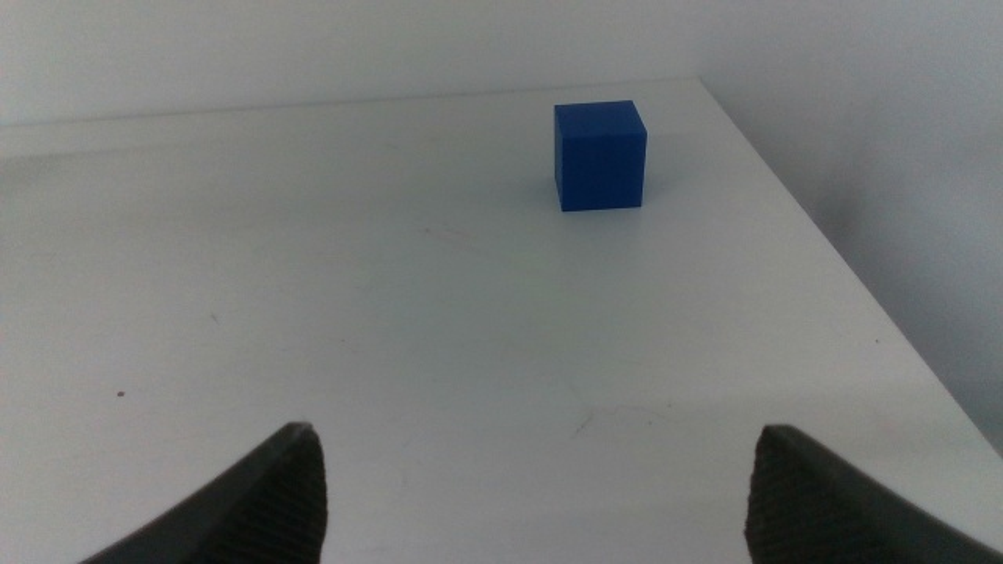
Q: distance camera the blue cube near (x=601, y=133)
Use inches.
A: 16.6 in
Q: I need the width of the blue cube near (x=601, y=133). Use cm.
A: 5.4 cm
